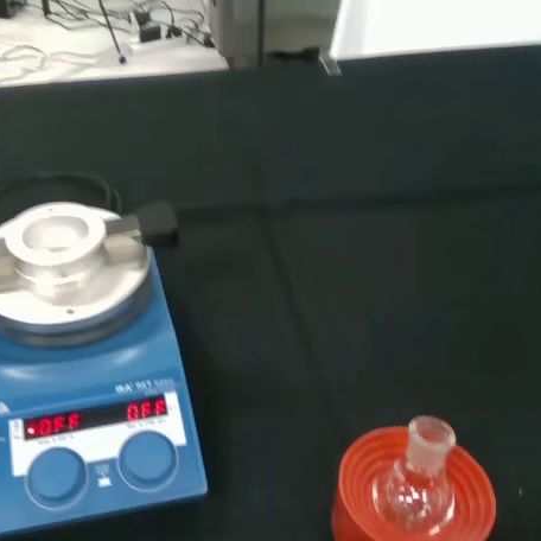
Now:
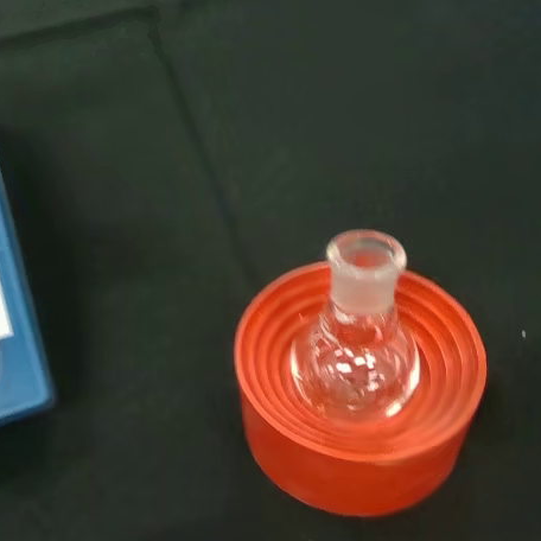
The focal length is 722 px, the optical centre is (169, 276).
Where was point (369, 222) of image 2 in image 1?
[421, 397]
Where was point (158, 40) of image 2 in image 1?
[270, 233]
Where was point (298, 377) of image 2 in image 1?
[376, 501]
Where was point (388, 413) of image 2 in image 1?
[431, 533]
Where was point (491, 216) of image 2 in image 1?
[505, 406]
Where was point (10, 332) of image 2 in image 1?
[185, 442]
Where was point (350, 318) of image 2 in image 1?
[416, 469]
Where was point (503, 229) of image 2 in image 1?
[513, 417]
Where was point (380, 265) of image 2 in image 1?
[440, 441]
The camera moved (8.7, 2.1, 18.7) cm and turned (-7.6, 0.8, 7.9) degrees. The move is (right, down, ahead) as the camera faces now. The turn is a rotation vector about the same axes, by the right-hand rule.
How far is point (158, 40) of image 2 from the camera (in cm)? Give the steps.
Match in image 1: (270, 233)
Lens distortion: small
Without the rotation = (270, 233) rotated by (7.6, -0.8, -7.9) degrees = (248, 123)
Parallax in x = 248 - 158 = 90 px
Pixels from centre = 248 - 169 = 79 px
Depth = (focal length * move right - pixels from centre * move ahead) / parallax = (722 * 8.7 - 79 * 18.7) / 90 = (6281.4 - 1477.3) / 90 = 4804.1 / 90 = 53.4 cm
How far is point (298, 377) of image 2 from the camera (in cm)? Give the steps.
Match in image 1: (376, 501)
Lens distortion: small
Without the rotation = (376, 501) rotated by (7.6, -0.8, -7.9) degrees = (381, 371)
Parallax in x = 381 - 298 = 83 px
Pixels from centre = 381 - 169 = 212 px
Depth = (focal length * move right - pixels from centre * move ahead) / parallax = (722 * 8.7 - 212 * 18.7) / 83 = (6281.4 - 3964.4) / 83 = 2317 / 83 = 27.9 cm
